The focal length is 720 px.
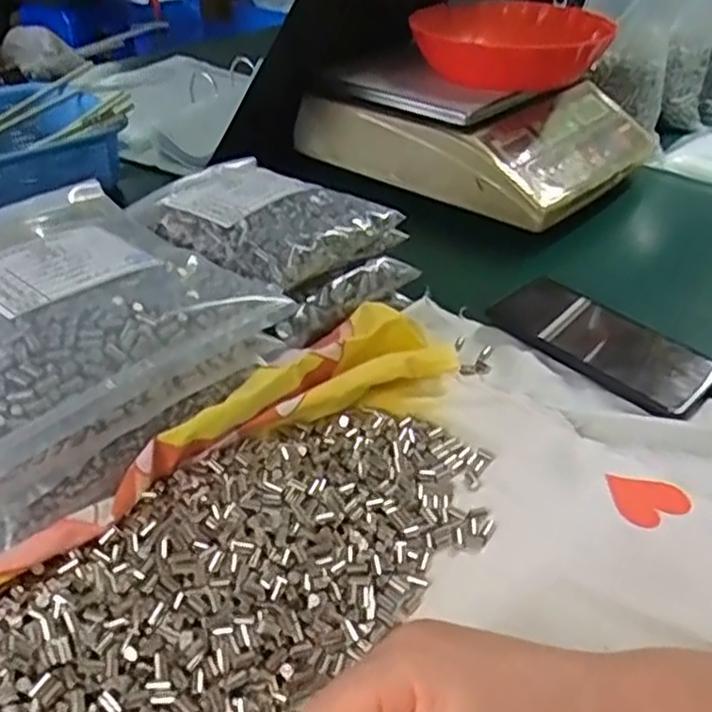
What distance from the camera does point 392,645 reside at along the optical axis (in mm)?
239

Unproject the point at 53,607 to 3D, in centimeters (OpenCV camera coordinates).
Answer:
(-13.9, 11.6, 32.9)

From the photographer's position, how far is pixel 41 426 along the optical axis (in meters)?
0.35

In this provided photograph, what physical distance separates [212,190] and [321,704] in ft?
1.28

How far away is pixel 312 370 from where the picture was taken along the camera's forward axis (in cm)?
45.9

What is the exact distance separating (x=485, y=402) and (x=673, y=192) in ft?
1.62

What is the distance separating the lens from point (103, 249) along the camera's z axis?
0.43m

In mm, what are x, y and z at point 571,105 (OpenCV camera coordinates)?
(228, -266, 759)

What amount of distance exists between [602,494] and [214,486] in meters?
0.23

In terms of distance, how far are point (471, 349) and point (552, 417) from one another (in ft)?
0.33

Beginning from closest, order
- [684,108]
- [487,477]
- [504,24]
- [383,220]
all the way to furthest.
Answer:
1. [487,477]
2. [383,220]
3. [504,24]
4. [684,108]

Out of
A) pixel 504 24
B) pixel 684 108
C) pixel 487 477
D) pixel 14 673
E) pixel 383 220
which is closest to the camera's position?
pixel 14 673

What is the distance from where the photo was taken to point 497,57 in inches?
27.91

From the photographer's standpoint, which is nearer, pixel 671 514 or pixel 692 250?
pixel 671 514

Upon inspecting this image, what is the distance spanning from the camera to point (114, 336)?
0.38 m

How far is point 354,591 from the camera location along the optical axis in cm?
36.2

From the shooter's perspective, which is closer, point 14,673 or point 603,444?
point 14,673

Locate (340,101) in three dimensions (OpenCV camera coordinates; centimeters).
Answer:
(-1.6, -26.7, 75.0)

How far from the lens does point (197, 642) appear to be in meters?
0.33

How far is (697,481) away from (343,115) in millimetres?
513

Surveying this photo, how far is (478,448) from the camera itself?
45.0 centimetres

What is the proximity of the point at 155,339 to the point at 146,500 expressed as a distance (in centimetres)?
9.1

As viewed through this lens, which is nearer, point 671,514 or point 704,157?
point 671,514
